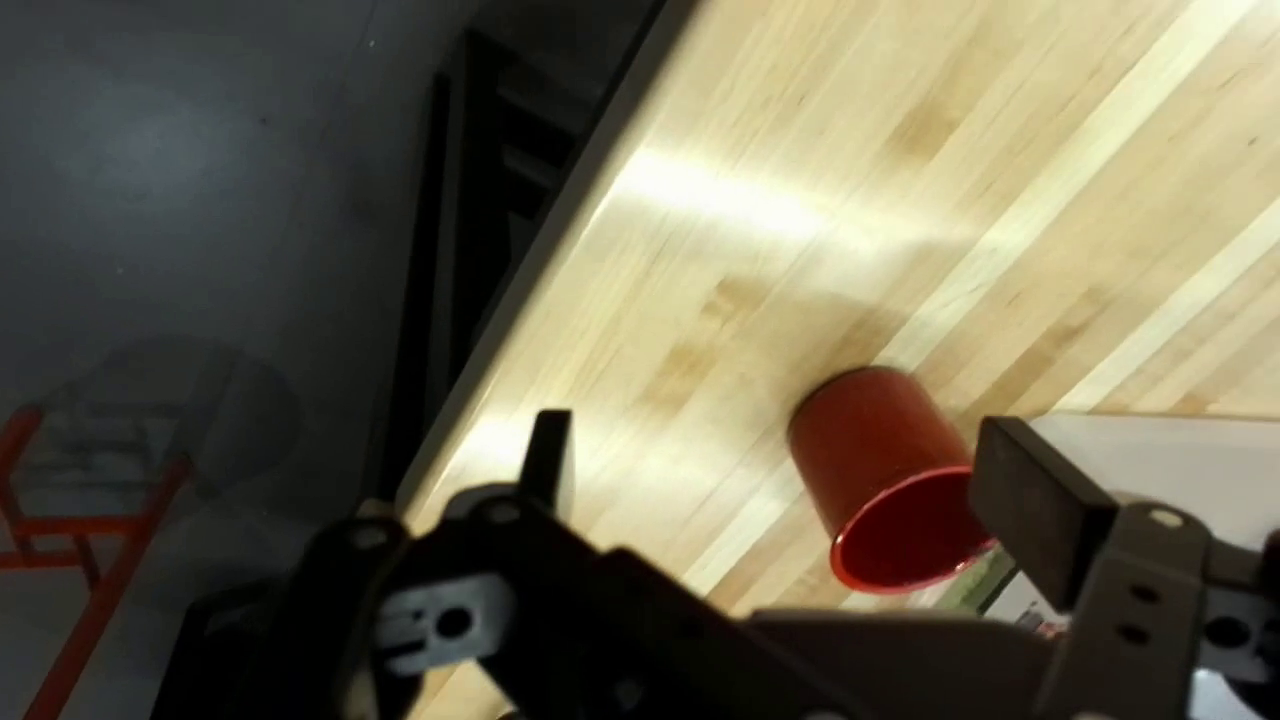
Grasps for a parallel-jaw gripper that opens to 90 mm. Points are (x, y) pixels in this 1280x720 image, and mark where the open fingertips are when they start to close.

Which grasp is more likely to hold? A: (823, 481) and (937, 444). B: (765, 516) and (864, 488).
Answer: B

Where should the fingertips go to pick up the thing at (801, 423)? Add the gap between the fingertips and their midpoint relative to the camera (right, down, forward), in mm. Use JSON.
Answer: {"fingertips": [[809, 551], [974, 499]], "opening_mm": 89, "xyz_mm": [129, 85, 379]}

